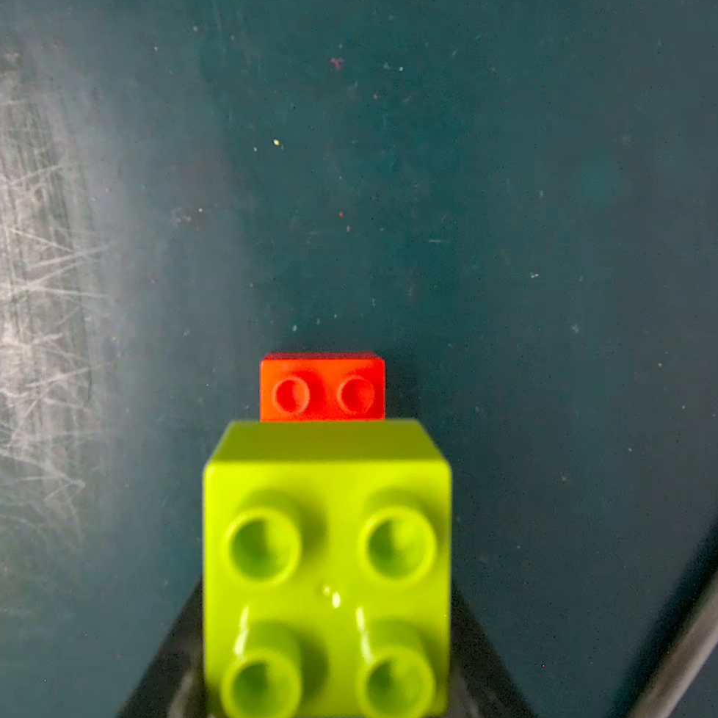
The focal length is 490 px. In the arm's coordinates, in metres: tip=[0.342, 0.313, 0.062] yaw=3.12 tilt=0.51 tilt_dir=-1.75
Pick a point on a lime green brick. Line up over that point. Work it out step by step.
Lime green brick: pixel (326, 573)
Spot straight below the gripper: (312, 581)
Offset right in the image: about 0.000 m
Offset up in the image: about 0.015 m
Image right, in the arm's axes = (cos(yaw), sin(yaw)) = (cos(3.12), sin(3.12)) = (-1.000, 0.022)
Image up, in the arm's axes = (-sin(yaw), cos(yaw)) = (-0.022, -1.000)
Move = offset right * image right + offset up * image up = 0.000 * (-1.000, 0.022) + 0.015 * (-0.022, -1.000) = (0.000, -0.015) m
Goal = tip + move = (0.342, 0.313) + (0.000, -0.015) = (0.342, 0.298) m
Distance to move = sqrt(0.000^2 + (-0.015)^2) = 0.015 m
Already lined up (within 0.02 m)? 0.015 < 0.02, so yes
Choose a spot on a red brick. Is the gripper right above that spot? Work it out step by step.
Red brick: pixel (322, 387)
Spot straight below the gripper: (312, 581)
Offset right in the image: about 0.005 m
Offset up in the image: about 0.031 m
Image right, in the arm's axes = (cos(yaw), sin(yaw)) = (cos(3.12), sin(3.12)) = (-1.000, 0.022)
Image up, in the arm's axes = (-sin(yaw), cos(yaw)) = (-0.022, -1.000)
Move = offset right * image right + offset up * image up = 0.005 * (-1.000, 0.022) + 0.031 * (-0.022, -1.000) = (-0.006, -0.031) m
Goal = tip + move = (0.342, 0.313) + (-0.006, -0.031) = (0.336, 0.282) m
Distance to move = sqrt((-0.006)^2 + (-0.031)^2) = 0.032 m
Lined up (within 0.02 m)? 0.032 >= 0.02, so no
